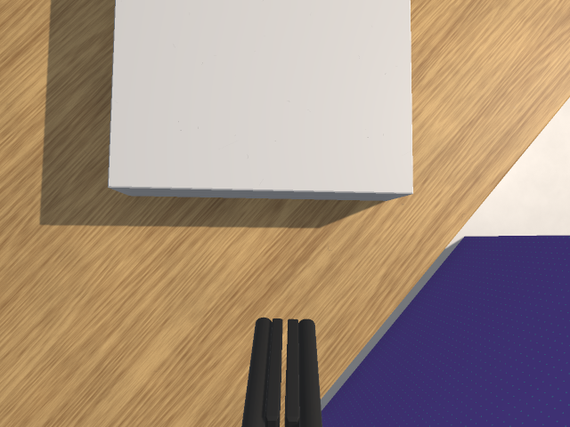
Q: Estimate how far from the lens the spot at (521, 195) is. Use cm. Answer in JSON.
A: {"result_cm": 104.4}
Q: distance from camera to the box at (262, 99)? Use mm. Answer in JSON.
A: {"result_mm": 261}
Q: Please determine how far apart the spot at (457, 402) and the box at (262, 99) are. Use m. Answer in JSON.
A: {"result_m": 0.594}
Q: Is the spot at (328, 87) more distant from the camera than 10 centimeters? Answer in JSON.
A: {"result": true}
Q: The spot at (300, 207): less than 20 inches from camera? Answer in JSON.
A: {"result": true}
